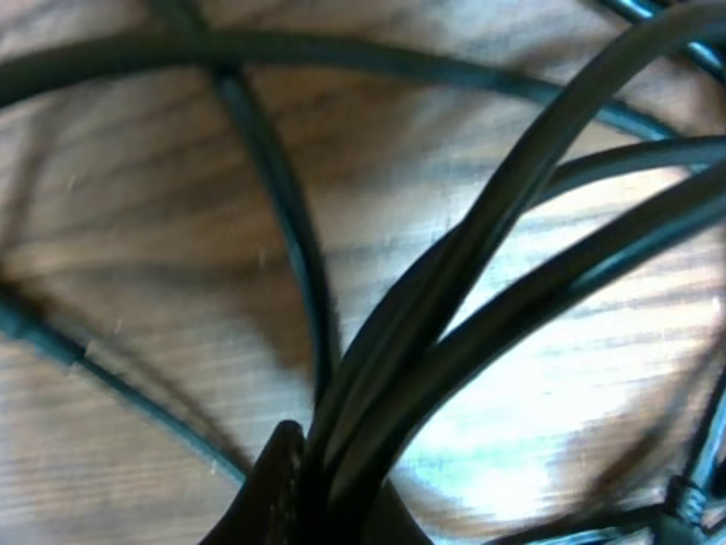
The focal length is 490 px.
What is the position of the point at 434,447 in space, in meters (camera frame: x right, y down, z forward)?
(0.017, 0.042, 0.118)

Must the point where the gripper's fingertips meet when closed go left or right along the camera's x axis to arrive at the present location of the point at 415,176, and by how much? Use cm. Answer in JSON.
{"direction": "right", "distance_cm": 1.7}

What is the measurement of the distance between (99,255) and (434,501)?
0.100 meters

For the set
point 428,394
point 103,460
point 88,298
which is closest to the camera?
point 428,394

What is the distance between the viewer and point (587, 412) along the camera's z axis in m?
0.116

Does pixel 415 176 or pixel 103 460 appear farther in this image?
pixel 103 460

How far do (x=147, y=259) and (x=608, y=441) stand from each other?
112mm

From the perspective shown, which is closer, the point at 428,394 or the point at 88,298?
the point at 428,394

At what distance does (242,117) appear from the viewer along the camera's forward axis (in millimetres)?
82

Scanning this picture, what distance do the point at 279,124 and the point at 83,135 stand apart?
0.034m

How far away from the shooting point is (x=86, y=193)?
0.087 meters

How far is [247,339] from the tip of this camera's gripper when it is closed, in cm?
2.7

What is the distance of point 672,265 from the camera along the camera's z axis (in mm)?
99

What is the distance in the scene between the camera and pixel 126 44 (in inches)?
2.98

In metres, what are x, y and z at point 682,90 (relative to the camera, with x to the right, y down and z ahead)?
(0.053, -0.030, 0.085)

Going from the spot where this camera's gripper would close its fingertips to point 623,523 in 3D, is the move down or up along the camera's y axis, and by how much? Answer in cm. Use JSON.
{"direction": "down", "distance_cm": 2.9}

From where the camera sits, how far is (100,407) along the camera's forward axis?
0.110m

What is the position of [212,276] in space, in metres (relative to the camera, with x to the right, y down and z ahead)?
(-0.030, 0.001, 0.095)

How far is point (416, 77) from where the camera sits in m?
0.081

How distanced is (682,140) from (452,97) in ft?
0.132

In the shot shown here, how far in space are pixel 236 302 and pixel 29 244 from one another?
4.2cm

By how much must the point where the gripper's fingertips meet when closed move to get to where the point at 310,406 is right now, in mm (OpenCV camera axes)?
(-4, -3, 16)

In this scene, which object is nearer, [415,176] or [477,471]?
[415,176]

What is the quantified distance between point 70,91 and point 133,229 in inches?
1.01

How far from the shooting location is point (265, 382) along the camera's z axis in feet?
0.355

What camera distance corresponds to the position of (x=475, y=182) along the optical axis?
0.294ft

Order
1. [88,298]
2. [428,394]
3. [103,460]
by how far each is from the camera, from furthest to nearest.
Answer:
[103,460], [88,298], [428,394]
